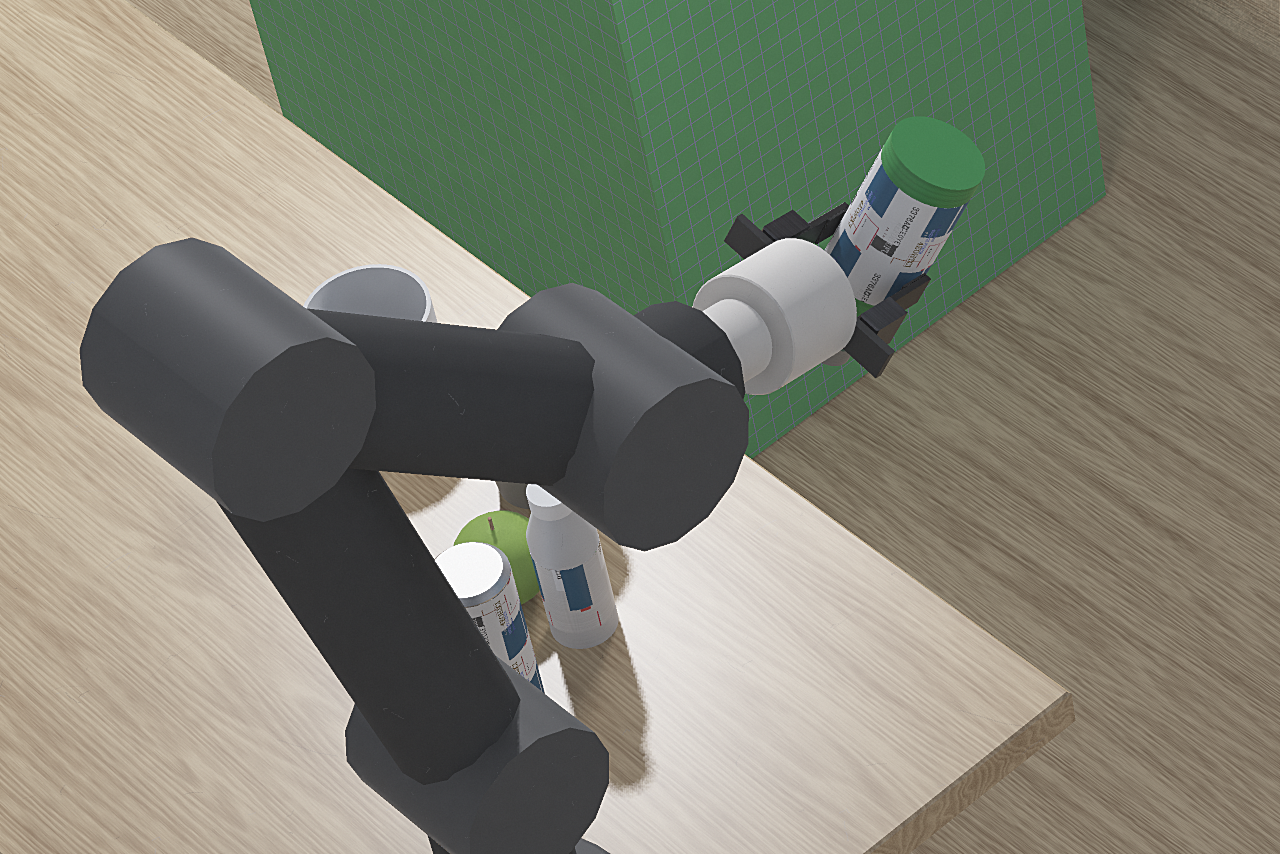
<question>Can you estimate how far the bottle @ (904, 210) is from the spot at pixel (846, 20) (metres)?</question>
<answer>1.31</answer>
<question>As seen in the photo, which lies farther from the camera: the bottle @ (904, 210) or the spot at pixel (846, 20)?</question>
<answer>spot at pixel (846, 20)</answer>
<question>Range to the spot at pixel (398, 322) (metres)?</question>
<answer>2.40</answer>
